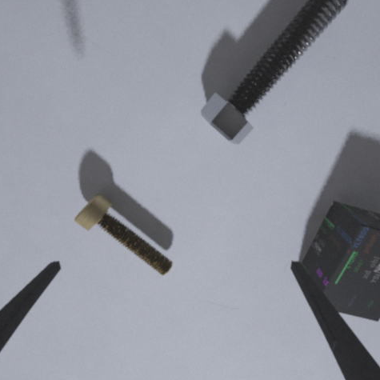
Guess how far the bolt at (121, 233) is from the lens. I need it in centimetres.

The camera is 16.7 cm from the bolt at (121, 233).

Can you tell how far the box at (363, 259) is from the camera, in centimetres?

Maybe 14.5 cm.

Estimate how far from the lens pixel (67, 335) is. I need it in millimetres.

About 224 mm.

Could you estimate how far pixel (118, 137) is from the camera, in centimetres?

I'd say 16.0 cm.

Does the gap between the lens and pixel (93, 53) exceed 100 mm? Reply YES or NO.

YES.

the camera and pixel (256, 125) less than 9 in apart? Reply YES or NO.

YES.

